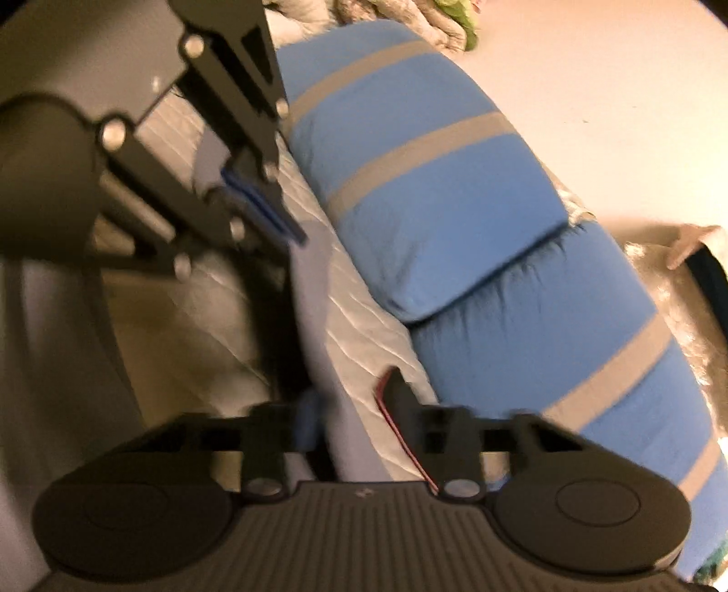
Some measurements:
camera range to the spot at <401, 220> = 42.7 cm.
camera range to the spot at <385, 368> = 36.6 cm.
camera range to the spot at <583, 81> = 59.0 cm.
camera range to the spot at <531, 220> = 38.0 cm.
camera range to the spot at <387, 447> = 30.0 cm.
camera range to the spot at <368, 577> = 3.6 cm.
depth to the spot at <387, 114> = 43.1 cm.
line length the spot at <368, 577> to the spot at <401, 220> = 42.2 cm.
